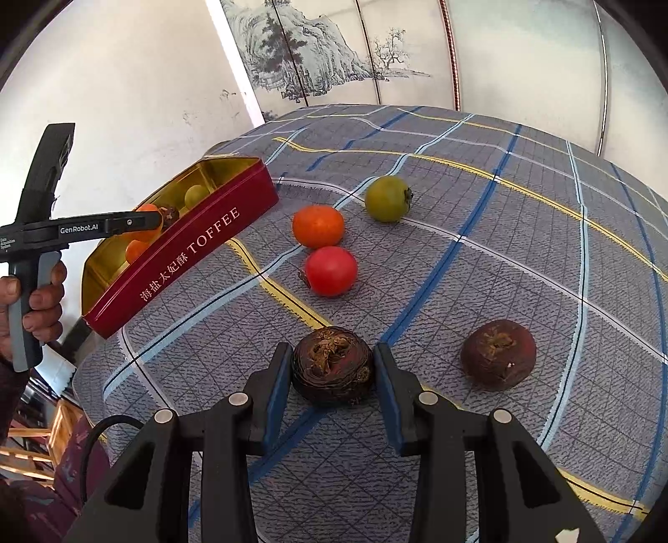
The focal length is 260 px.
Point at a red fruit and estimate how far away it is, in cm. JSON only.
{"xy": [330, 270], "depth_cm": 14.5}
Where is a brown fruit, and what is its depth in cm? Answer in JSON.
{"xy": [499, 353], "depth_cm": 9.0}
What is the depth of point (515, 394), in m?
0.094
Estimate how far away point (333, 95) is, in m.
1.089
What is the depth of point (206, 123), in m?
1.350
